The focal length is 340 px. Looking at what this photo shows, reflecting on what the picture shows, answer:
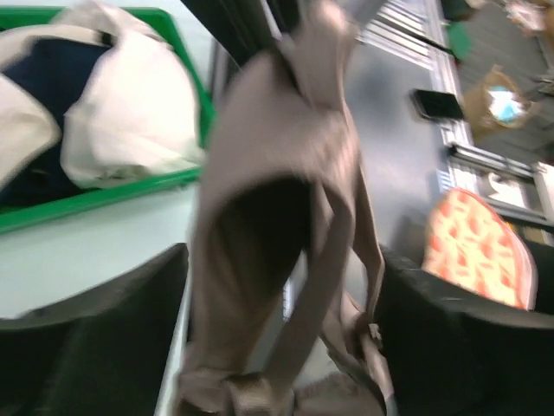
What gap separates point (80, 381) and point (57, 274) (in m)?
0.345

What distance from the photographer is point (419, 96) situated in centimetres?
72.7

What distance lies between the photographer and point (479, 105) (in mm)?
2023

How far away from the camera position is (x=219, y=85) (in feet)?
1.708

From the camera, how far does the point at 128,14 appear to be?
397 mm

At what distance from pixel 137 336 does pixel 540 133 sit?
11.424 ft

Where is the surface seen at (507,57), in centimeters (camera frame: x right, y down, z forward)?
(199.1, -129.9, 285.3)

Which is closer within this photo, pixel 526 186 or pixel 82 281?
pixel 82 281

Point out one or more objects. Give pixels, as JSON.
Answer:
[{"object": "bra", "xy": [277, 156]}]

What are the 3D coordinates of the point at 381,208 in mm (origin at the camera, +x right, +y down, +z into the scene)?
(182, -1, 587)

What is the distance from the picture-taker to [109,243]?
388 mm

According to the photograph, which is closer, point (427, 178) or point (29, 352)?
point (29, 352)

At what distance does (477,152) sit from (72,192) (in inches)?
29.34

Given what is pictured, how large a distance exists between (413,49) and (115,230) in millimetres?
774

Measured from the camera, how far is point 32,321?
0.217ft

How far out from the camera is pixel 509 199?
28.63 inches

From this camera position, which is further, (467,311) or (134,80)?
(134,80)

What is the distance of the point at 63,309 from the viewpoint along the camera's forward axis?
78 mm
